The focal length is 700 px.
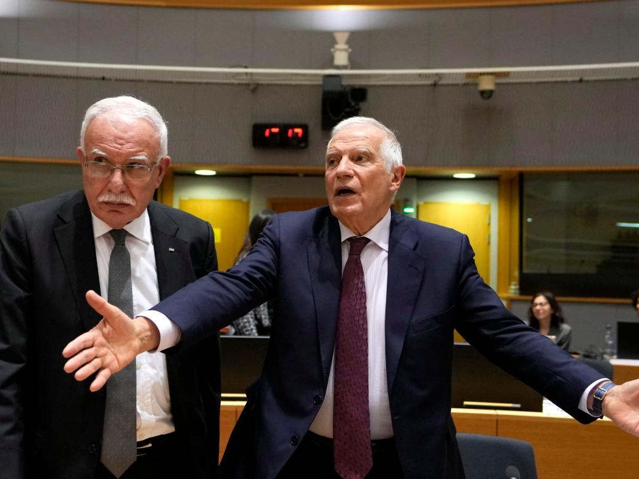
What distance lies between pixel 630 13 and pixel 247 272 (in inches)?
284

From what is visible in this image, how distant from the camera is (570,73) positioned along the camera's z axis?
7.37 meters

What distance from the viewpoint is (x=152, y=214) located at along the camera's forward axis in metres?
1.86

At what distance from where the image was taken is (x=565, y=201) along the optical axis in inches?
307

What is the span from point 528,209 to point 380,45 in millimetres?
2522

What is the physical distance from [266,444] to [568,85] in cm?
690

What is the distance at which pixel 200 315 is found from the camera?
5.23ft

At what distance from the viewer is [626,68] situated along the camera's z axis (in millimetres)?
7232

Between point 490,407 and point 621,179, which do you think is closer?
point 490,407

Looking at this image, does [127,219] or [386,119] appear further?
[386,119]

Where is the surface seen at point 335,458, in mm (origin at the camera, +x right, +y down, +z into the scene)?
(40, 532, 1705)

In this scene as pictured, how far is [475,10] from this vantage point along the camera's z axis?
25.6 feet

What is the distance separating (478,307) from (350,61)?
21.3 ft

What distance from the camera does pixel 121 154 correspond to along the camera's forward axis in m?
1.69

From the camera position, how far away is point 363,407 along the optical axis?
1700 mm

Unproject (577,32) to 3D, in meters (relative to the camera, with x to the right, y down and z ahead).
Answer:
(2.82, -2.27, 7.59)

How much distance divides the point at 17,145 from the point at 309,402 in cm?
713

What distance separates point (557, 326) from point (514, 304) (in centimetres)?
192

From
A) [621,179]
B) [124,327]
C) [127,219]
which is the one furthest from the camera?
[621,179]

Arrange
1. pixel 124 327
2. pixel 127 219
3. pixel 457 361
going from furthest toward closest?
pixel 457 361
pixel 127 219
pixel 124 327

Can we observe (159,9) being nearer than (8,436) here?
No

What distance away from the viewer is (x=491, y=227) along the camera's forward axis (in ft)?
27.0

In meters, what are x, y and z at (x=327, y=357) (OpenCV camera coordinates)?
(0.02, 0.29, 1.71)
